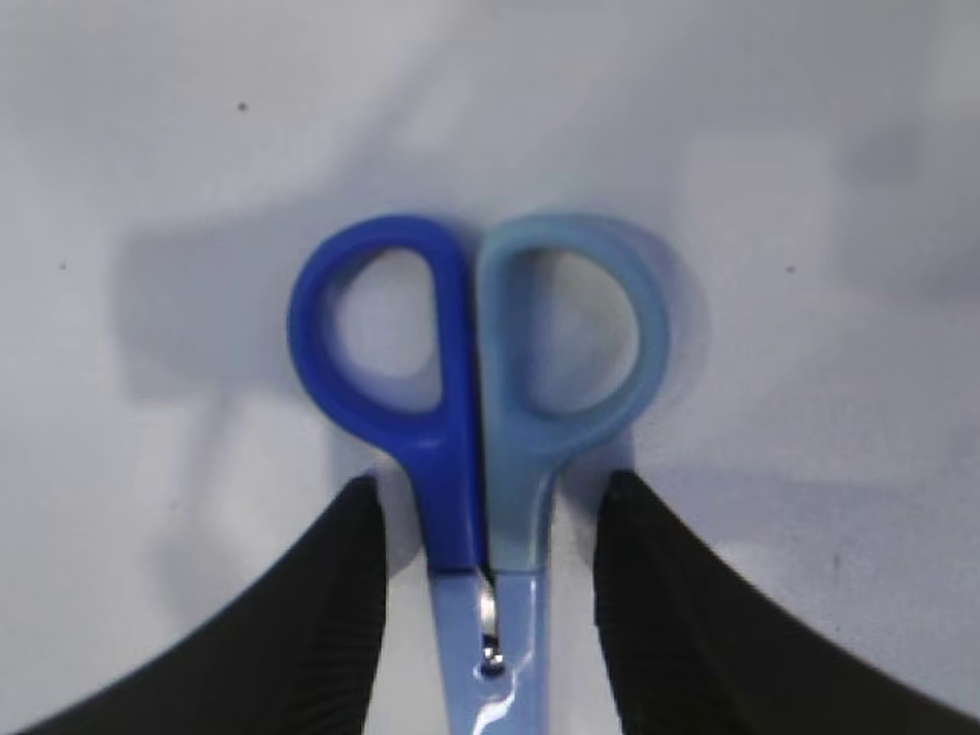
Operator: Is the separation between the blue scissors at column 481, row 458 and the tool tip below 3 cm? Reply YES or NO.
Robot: YES
